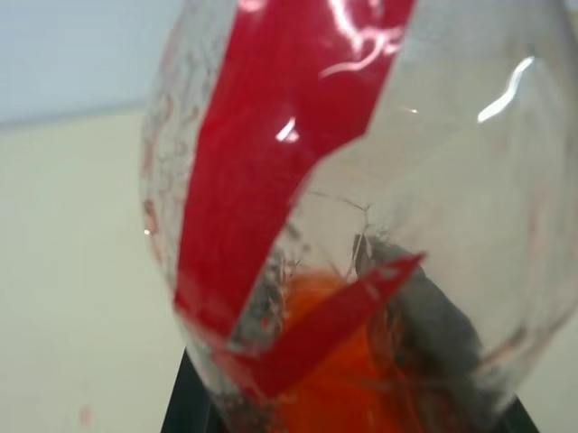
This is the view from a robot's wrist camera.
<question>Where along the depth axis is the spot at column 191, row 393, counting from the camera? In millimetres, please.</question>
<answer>approx. 64 millimetres</answer>
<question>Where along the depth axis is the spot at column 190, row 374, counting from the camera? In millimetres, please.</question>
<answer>approx. 68 millimetres</answer>
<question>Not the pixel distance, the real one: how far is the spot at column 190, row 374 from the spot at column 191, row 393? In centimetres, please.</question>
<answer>approx. 0.4 centimetres</answer>
